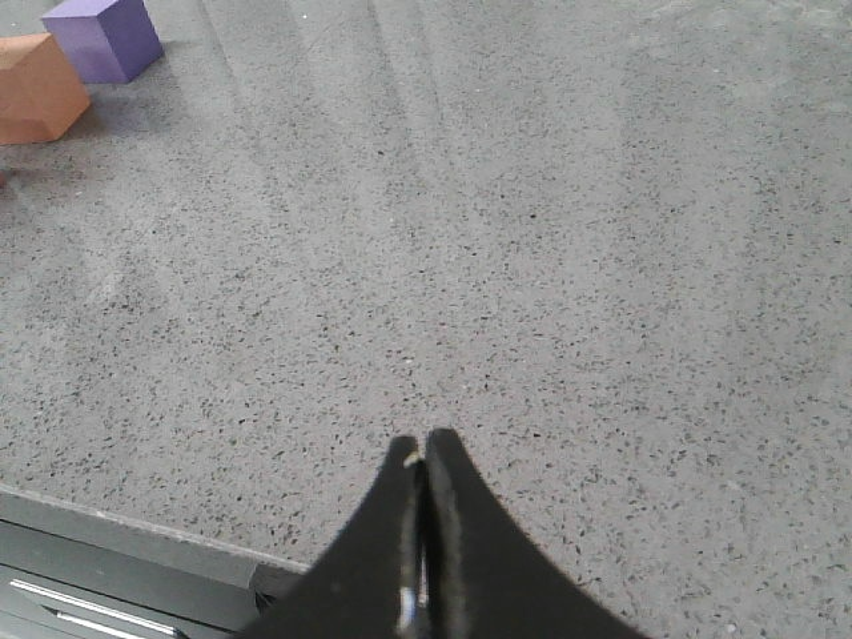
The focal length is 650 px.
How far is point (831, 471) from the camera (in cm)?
24.1
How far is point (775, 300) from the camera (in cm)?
30.2
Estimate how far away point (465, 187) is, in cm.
40.0
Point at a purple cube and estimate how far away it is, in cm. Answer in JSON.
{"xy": [108, 39], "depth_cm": 56.0}
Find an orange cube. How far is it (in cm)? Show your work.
Location: (43, 92)
Edge pixels: (45, 33), (45, 140)
Apparent size = 140 - 33 = 107 px
Physical size ~ 8.1 cm
Depth = focal length * physical size / apparent size = 650 * 8.1 / 107 = 49.2 cm
